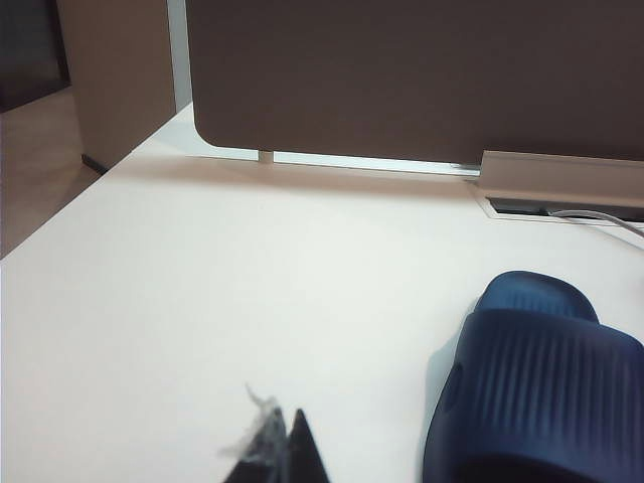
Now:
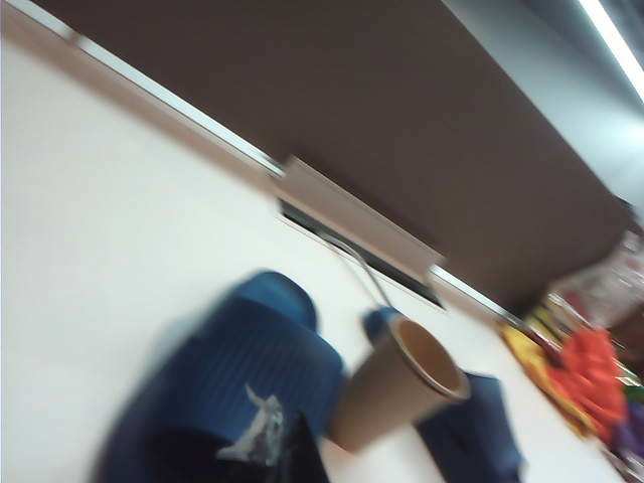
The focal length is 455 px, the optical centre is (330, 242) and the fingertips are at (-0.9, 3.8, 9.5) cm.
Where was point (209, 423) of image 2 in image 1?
[503, 444]
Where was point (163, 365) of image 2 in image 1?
[438, 397]
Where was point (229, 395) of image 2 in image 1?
[512, 411]
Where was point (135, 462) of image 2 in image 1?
out of view
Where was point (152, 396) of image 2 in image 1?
[440, 429]
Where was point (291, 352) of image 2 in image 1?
[567, 348]
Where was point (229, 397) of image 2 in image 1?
[513, 413]
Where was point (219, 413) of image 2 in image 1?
[510, 431]
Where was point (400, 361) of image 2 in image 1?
out of view
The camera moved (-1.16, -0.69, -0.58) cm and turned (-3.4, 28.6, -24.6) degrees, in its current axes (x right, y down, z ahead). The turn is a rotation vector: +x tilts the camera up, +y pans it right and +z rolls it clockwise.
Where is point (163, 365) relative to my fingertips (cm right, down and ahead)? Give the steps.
In image 1: (438, 397)
Lens distortion: small
Without the rotation = (438, 397) rotated by (3.4, -28.6, 24.6) degrees = (141, 355)
Shift in x = 141 - 163 = -22 px
Pixels from centre = 141 - 330 = -189 px
Depth = (focal length · move right - pixels from centre · move ahead) / shift = (455 · (-1.16) - (-189) · (-0.58)) / (-22) = (-527.8 - 109.62) / (-22) = -637.42 / (-22) = 29.0 cm
Right of the camera = (x - centre x) · depth / focal length = (163 - 330) · 29.0 / 455 = -10.6 cm
Down from the camera = (y - centre y) · depth / focal length = (365 - 242) · 29.0 / 455 = 7.8 cm
From the fingertips = (right, down, depth) - fingertips = (-10.6, 7.8, 29.0) - (-0.9, 3.8, 9.5) = (-9.7, 4.0, 19.5) cm
Between the fingers? no
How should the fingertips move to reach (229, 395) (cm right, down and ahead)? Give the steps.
In image 1: (512, 411)
Lens distortion: small, but the parallax is too slight for a reliable depth
Depth ≈ 24.9 cm
Right of the camera = (x - centre x) · depth / focal length = (229 - 330) · 24.9 / 455 = -5.5 cm
Down from the camera = (y - centre y) · depth / focal length = (395 - 242) · 24.9 / 455 = 8.4 cm
From the fingertips = (right, down, depth) - fingertips = (-5.5, 8.4, 24.9) - (-0.9, 3.8, 9.5) = (-4.6, 4.6, 15.4) cm
Between the fingers? no
